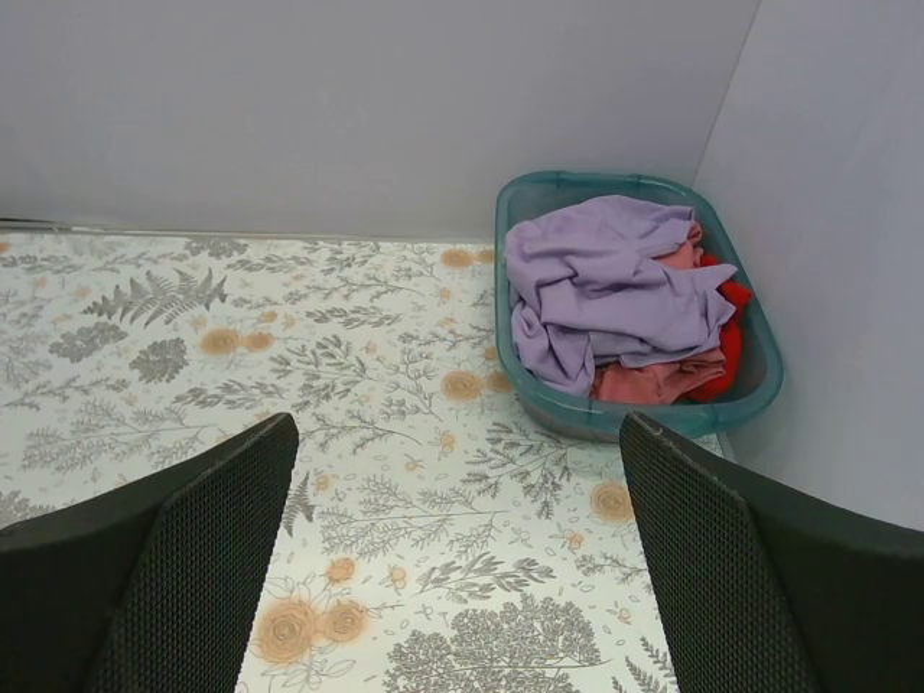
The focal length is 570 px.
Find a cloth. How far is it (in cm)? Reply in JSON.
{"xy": [659, 383], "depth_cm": 50.0}
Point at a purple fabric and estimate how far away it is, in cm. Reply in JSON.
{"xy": [595, 303], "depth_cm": 50.5}
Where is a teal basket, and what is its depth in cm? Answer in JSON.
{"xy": [530, 195], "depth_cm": 68.1}
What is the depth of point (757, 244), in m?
0.559
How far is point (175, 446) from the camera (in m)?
0.513
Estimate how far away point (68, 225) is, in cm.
73.6
